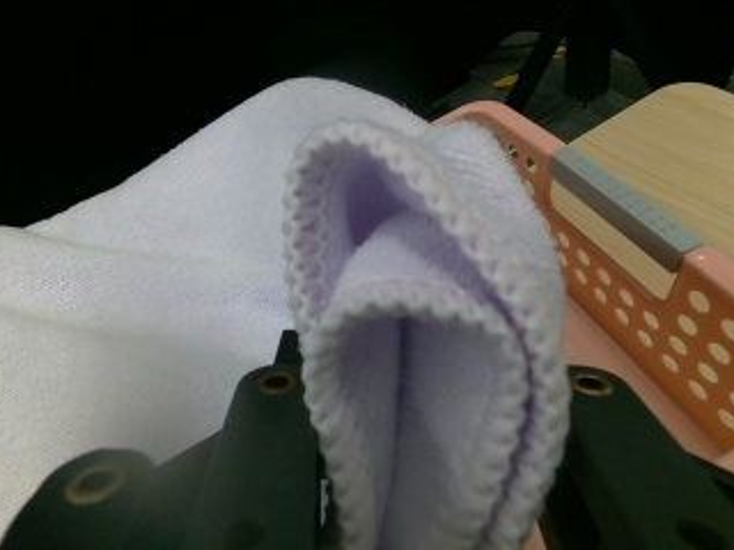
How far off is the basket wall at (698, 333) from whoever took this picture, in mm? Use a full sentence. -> The camera sees the basket wall at (698, 333) at a depth of 199mm.
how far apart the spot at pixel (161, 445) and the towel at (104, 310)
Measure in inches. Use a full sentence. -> Measured in 3D, the distance from the spot at pixel (161, 445) to the towel at (104, 310) is 2.0in.
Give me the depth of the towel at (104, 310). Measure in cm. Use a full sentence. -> From the lens, the towel at (104, 310) is about 15.6cm away.
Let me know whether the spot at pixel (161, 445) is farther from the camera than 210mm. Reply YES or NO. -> NO
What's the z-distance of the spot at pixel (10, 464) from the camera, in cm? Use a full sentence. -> The spot at pixel (10, 464) is at a depth of 12.2cm.
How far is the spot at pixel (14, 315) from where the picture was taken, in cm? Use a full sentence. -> Relative to the camera, the spot at pixel (14, 315) sits at a depth of 15.0cm.
